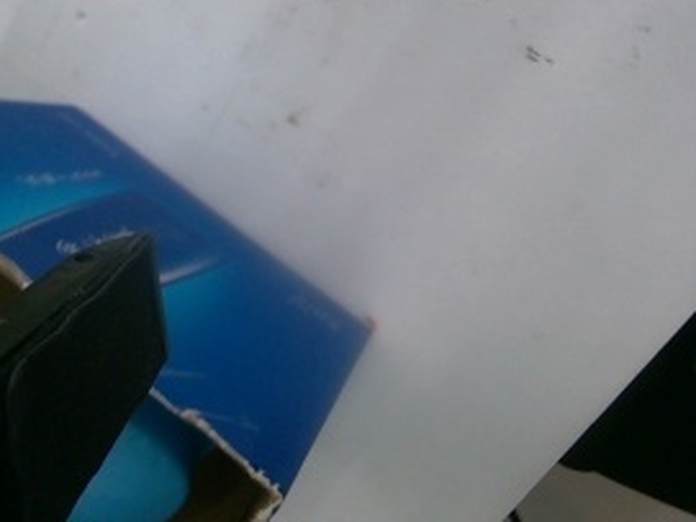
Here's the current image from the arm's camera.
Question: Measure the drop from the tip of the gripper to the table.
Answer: 223 millimetres.

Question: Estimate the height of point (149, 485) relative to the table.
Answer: 160 millimetres.

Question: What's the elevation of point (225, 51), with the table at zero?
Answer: 0 millimetres.

